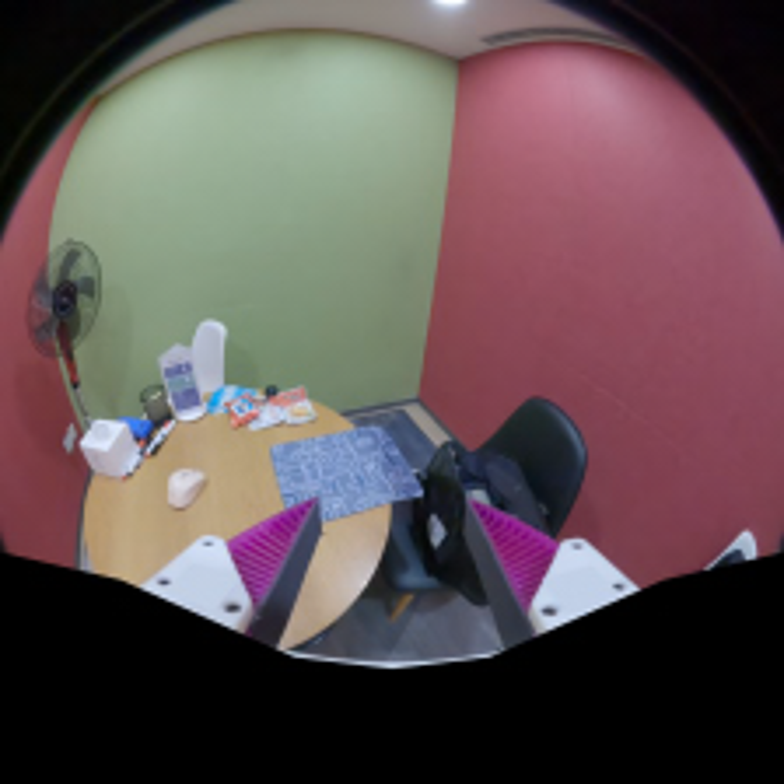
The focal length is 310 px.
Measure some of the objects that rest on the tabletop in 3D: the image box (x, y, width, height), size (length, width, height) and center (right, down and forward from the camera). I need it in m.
white computer mouse: [168, 469, 38, 39], [0.103, 0.067, 0.040], [-0.443, 0.204, 0.520] m

